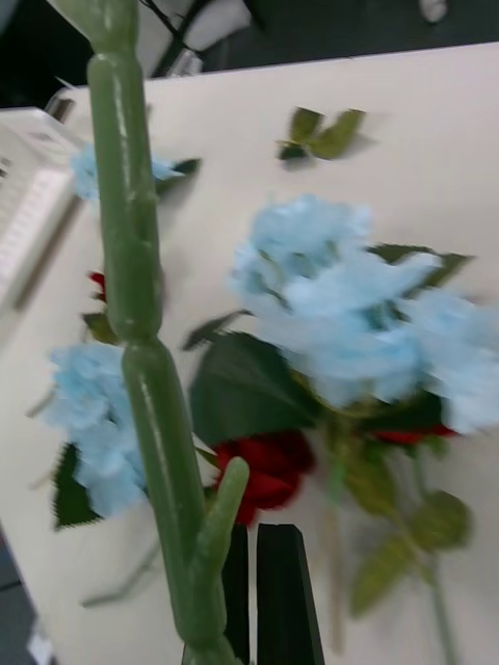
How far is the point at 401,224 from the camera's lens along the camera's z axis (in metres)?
0.346

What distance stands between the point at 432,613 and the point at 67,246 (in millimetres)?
704

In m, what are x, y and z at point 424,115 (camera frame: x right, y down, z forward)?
(0.164, -0.198, 0.367)

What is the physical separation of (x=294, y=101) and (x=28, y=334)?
1.792 ft

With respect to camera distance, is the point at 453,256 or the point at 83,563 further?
the point at 83,563

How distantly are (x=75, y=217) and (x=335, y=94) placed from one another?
1.621ft

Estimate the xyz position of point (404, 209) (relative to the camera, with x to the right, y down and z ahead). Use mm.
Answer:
(138, -107, 349)

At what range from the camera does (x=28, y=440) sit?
0.581 m

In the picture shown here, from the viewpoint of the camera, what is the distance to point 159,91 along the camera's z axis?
2.279 feet

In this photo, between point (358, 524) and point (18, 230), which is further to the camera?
point (18, 230)

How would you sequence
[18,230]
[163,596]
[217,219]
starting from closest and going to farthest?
[163,596]
[217,219]
[18,230]

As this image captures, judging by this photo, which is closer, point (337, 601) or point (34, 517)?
point (337, 601)

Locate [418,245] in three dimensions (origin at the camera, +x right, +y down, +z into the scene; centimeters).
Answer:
(14.1, -7.2, 33.0)

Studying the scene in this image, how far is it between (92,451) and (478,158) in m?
0.409

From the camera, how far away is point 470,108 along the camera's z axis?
344 millimetres

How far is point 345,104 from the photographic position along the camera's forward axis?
1.412 ft

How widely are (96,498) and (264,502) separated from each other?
16.7 cm

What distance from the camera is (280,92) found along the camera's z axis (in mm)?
500

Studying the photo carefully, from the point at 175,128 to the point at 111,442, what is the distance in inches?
19.06

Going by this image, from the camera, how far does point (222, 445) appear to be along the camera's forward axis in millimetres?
296

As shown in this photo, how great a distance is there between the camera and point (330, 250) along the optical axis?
0.862 feet

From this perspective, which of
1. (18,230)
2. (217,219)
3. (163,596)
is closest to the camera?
(163,596)

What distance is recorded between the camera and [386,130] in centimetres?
38.8
